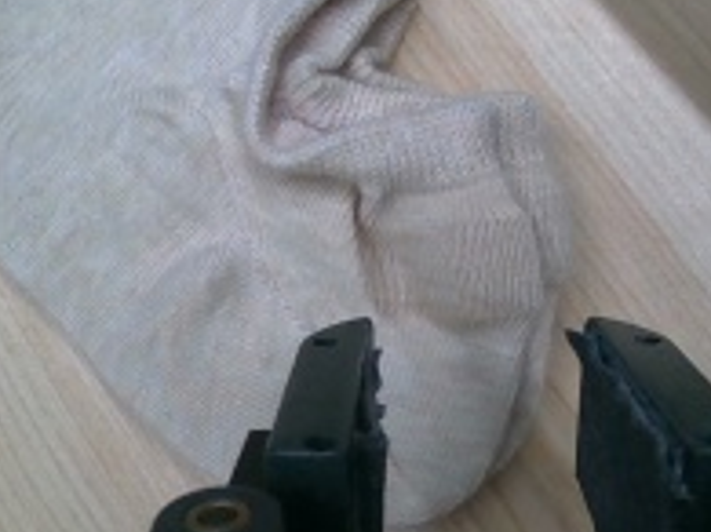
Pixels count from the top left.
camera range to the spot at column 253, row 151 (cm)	14.6
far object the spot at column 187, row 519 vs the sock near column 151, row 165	sock near column 151, row 165
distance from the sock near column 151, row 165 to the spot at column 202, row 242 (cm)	1.8
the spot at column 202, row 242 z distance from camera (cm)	14.9
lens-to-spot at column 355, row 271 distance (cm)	14.1
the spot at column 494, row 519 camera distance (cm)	12.8
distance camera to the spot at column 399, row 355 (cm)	13.6
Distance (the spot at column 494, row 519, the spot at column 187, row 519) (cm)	7.4
